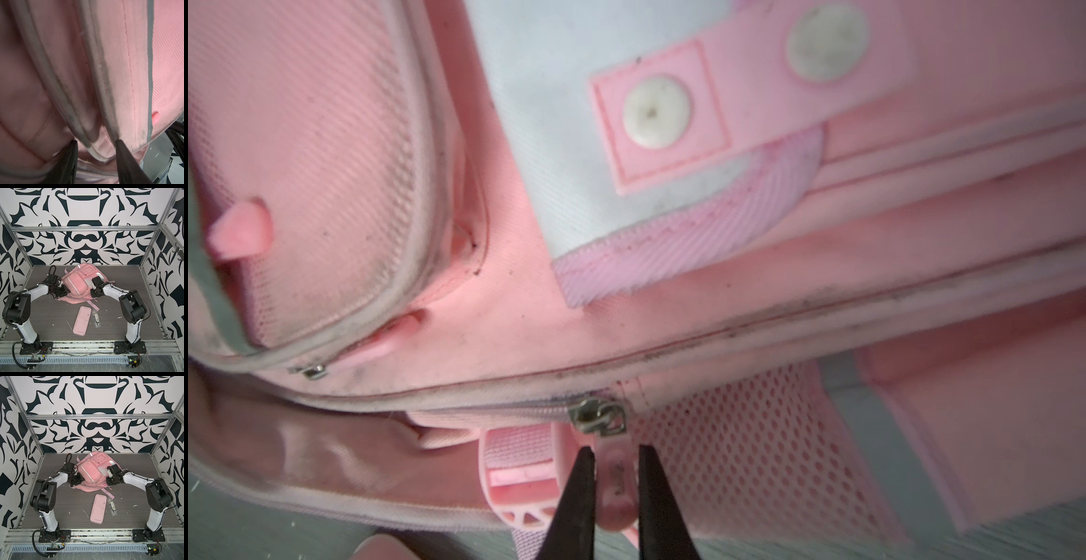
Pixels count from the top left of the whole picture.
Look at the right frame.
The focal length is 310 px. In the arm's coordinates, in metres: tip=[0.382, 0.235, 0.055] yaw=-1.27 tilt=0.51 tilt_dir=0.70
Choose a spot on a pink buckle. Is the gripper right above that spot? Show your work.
Pink buckle: pixel (522, 476)
Going straight down, the gripper lands at: (615, 460)
Error right in the image ~ -0.028 m
Error up in the image ~ -0.005 m
Image right, in the arm's axes = (cos(yaw), sin(yaw)) = (cos(-1.27), sin(-1.27)) = (0.296, -0.955)
Image up, in the arm's axes = (-sin(yaw), cos(yaw)) = (0.955, 0.296)
Move = error right * image right + error up * image up = -0.028 * (0.296, -0.955) + (-0.005) * (0.955, 0.296) = (-0.013, 0.025) m
Goal = tip + move = (0.382, 0.235) + (-0.013, 0.025) = (0.369, 0.260) m
Length of the move = sqrt((-0.013)**2 + 0.025**2) = 0.028 m
Lined up (within 0.02 m)? 0.028 >= 0.02, so no
